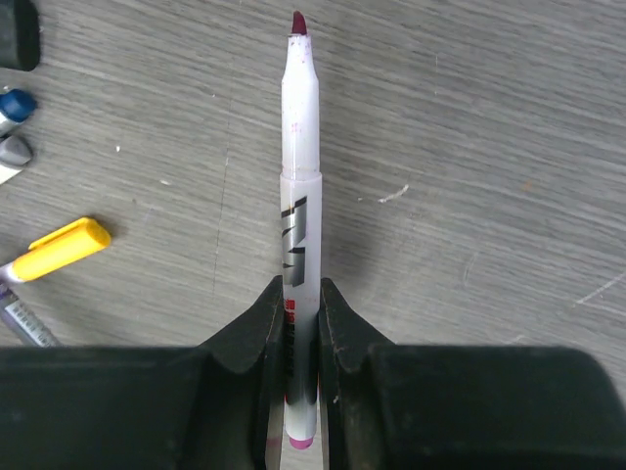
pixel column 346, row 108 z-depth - 13.5 centimeters.
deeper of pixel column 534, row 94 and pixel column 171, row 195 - Pixel column 171, row 195.
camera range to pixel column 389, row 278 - 15.6 centimeters.
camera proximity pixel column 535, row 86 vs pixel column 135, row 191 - Pixel column 535, row 86.
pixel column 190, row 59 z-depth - 13.3 centimeters.
